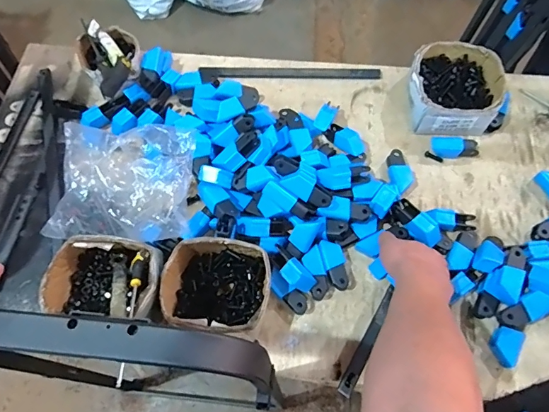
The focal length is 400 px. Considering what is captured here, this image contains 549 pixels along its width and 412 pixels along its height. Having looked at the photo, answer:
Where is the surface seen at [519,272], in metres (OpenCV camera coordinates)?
(0.381, 0.104, 0.626)

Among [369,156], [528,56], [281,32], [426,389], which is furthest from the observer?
[281,32]

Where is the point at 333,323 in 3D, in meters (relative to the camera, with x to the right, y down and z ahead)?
(0.094, 0.188, 0.643)

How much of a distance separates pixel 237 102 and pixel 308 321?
0.402 metres

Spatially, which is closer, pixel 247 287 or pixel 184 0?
pixel 247 287

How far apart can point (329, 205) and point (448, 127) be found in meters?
0.303

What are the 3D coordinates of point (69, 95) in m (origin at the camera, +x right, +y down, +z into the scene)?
(-0.431, -0.233, 0.847)

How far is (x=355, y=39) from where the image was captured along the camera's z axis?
2.116 meters

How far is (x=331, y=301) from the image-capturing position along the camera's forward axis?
663 millimetres

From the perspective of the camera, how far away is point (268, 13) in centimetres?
217.2

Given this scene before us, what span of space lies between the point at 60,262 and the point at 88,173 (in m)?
0.181

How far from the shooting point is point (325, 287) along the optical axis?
0.651 m

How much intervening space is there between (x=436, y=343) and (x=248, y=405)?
1.147 metres

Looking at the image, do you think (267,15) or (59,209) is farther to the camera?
(267,15)

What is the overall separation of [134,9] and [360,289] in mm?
2045

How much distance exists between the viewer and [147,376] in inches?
52.89

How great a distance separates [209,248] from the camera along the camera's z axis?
637 mm

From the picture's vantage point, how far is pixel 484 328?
0.641m

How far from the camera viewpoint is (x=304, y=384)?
136.1 centimetres

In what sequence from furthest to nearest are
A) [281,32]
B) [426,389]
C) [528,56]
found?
1. [281,32]
2. [528,56]
3. [426,389]

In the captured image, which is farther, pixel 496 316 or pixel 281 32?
pixel 281 32

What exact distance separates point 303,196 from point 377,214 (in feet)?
0.426

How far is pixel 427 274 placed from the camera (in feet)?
1.674
